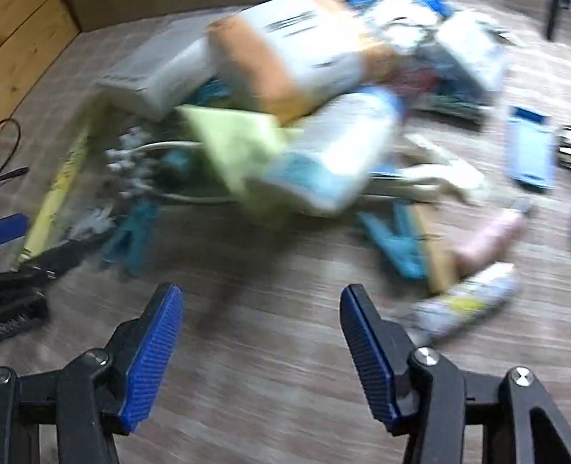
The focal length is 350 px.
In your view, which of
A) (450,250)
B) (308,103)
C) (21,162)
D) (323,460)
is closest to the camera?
(323,460)

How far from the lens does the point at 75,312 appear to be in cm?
22.2

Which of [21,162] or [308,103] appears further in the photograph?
[21,162]

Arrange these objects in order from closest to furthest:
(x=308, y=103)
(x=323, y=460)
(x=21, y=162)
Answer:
(x=323, y=460), (x=308, y=103), (x=21, y=162)

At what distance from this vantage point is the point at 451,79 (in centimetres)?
23.5

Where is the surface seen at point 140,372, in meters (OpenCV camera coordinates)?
(-0.034, 0.035, 0.074)

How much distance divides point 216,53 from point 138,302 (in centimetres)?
17.8

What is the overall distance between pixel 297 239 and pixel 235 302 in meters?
0.056

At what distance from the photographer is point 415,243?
19.6 centimetres

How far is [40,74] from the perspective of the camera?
409 millimetres

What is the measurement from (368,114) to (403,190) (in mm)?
53

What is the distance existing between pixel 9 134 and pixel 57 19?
0.233m

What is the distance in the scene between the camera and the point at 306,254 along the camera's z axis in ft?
0.713

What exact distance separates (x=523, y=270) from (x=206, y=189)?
229mm

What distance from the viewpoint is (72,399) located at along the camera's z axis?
58mm

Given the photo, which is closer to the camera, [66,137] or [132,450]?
[132,450]

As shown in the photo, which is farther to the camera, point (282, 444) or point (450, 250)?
point (450, 250)

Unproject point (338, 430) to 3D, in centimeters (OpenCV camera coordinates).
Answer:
(3.0, 10.9, 16.8)

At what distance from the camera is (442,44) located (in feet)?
0.721

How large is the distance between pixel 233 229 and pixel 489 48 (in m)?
0.263

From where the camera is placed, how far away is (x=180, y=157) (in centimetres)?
24.4

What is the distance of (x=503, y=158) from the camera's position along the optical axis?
0.222 metres

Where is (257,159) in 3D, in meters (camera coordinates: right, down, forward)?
(-0.015, -0.040, 0.189)
